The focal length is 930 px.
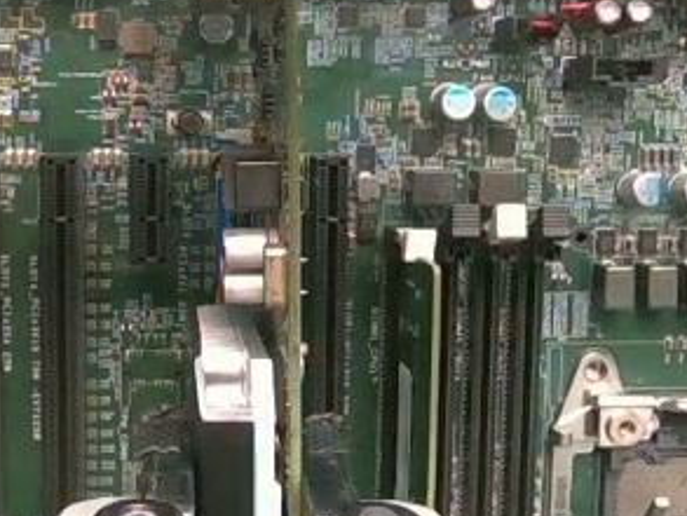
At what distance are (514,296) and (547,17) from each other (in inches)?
2.62

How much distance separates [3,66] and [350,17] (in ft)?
0.268

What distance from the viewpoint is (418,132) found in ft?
0.730

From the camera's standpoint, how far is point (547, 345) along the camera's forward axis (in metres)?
0.238

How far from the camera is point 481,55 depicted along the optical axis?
8.75 inches

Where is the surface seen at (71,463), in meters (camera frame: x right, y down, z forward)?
(-0.065, 0.049, 0.219)

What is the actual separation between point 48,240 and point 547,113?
4.80 inches

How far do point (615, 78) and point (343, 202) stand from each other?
0.068m

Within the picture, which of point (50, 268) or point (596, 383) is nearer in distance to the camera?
point (50, 268)

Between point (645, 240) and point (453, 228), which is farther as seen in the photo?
point (645, 240)

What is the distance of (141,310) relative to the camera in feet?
0.713

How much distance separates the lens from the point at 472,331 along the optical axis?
231 mm

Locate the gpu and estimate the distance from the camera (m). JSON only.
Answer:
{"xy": [240, 496], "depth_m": 0.127}

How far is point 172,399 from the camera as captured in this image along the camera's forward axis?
222 millimetres

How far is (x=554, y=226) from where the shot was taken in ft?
0.696

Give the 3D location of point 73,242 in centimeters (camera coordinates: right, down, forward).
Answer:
(-6.2, -0.3, 20.9)

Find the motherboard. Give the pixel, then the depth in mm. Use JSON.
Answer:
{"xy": [610, 130], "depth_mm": 232}

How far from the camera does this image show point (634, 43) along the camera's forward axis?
229 mm

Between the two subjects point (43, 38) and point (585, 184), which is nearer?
point (43, 38)
